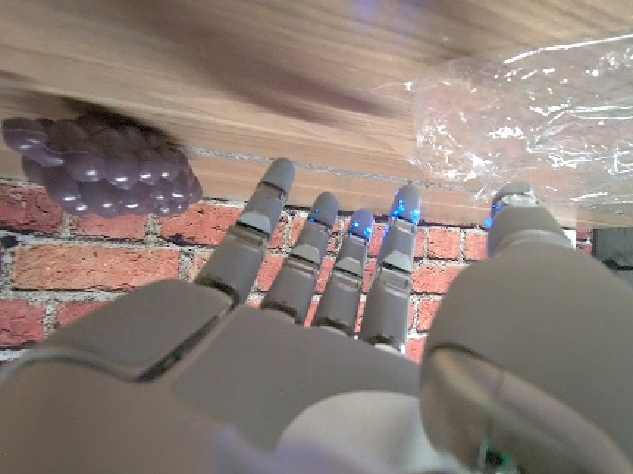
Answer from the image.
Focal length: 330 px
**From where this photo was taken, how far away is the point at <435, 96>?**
I'd estimate 15.7 centimeters.

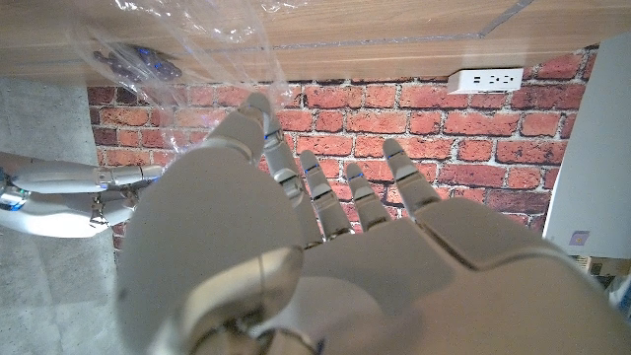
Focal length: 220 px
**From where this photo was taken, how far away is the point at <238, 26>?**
I'd estimate 33.4 centimeters.

